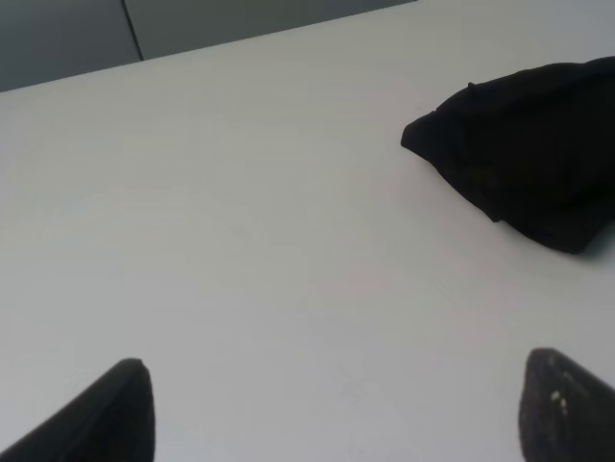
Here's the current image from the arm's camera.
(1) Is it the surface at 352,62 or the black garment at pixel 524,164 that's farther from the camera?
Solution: surface at 352,62
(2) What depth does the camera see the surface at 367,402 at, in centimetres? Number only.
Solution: 38.9
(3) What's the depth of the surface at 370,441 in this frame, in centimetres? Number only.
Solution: 37.3
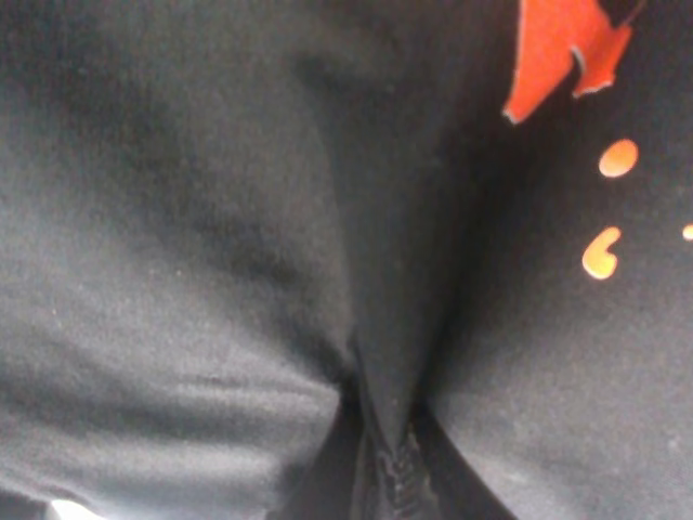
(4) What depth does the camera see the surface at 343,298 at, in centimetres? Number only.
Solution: 11.1
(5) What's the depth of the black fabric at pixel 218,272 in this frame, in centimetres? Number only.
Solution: 10.9
